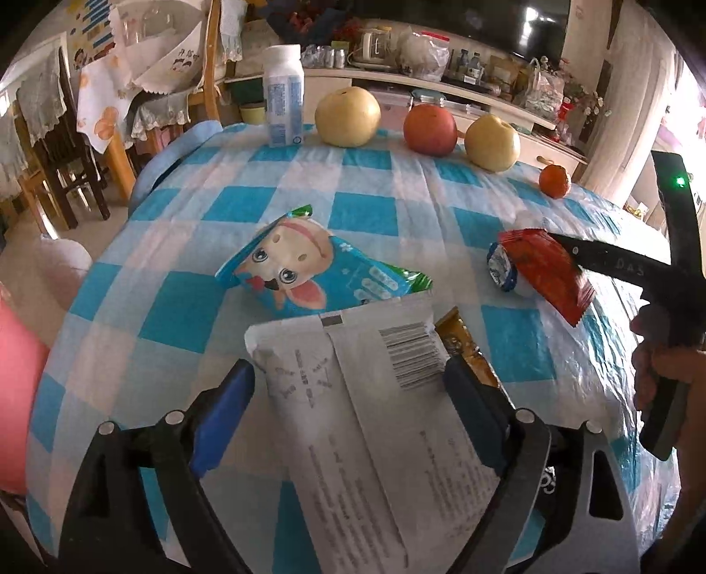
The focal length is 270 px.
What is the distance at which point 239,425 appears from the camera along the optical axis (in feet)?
0.366

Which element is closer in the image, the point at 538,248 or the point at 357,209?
the point at 538,248

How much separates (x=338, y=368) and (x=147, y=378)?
0.114 metres

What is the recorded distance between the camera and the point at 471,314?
16.3 cm

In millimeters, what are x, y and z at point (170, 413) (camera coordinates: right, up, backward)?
(-57, -40, -66)

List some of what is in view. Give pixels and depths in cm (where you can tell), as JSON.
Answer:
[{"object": "pink bin", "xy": [18, 398]}, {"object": "blue cartoon snack bag", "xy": [309, 274], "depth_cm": 14.3}, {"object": "gold wrapper", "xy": [463, 349]}, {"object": "barcode", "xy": [413, 355], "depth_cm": 11.5}, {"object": "upright white bottle", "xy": [283, 97], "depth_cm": 24.8}]

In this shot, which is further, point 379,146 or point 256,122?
point 256,122

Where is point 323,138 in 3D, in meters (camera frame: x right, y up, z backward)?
(-0.032, 0.186, -0.300)

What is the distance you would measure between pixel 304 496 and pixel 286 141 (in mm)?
347

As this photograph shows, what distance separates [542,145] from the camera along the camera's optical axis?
3.424ft

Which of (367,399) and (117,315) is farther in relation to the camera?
(117,315)

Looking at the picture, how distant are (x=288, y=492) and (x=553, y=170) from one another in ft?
1.458

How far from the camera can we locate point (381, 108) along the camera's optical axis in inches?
40.29

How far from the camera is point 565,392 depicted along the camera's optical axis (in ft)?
0.417

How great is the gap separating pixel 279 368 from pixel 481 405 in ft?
0.262

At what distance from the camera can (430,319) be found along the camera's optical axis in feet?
0.413

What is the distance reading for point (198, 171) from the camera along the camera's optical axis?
259 millimetres

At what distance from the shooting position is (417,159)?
299 mm
